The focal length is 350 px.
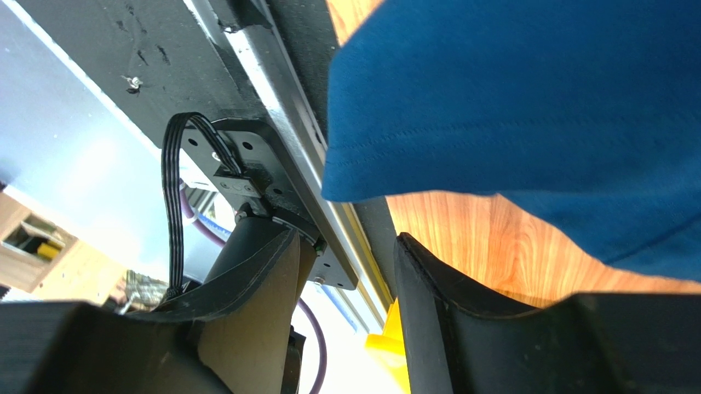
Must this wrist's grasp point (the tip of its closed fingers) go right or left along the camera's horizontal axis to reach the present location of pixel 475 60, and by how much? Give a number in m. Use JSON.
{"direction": "right", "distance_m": 0.042}

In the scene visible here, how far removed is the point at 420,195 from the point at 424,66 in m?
0.088

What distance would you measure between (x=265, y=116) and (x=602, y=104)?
0.142 meters

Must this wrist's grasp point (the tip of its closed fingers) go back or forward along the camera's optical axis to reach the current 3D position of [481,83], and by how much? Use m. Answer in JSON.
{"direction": "back", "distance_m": 0.031}

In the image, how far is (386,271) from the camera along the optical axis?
333mm

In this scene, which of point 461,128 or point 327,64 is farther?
point 327,64

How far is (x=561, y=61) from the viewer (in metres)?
0.107

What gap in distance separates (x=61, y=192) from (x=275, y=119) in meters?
0.390

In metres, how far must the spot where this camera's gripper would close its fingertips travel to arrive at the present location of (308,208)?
0.085

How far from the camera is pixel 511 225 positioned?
18.8 cm

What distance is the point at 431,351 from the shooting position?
81 mm

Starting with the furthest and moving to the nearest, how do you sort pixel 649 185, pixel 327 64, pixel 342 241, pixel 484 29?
pixel 342 241
pixel 327 64
pixel 649 185
pixel 484 29

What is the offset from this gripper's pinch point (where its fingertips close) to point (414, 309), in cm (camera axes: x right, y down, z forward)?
(2.0, 1.6, -4.8)

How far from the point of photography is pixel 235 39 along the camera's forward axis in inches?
5.70

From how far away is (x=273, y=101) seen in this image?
16.9 centimetres

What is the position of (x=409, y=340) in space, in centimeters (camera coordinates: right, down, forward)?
(2.0, 4.5, 10.8)

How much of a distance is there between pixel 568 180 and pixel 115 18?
0.199 metres

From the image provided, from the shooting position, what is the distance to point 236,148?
0.688ft

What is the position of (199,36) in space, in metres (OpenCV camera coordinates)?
(-0.063, -0.068, 0.150)

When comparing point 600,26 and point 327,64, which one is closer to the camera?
point 600,26

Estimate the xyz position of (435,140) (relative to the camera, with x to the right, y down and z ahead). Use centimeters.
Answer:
(3.5, -2.1, 13.6)

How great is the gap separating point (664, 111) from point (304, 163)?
6.12 inches

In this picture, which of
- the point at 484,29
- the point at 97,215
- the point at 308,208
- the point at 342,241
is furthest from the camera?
the point at 97,215

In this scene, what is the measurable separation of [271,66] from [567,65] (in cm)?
11.3

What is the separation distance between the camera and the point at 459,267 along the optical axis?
9.70 inches

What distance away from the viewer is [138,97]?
19.4 cm

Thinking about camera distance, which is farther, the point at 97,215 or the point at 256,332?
the point at 97,215
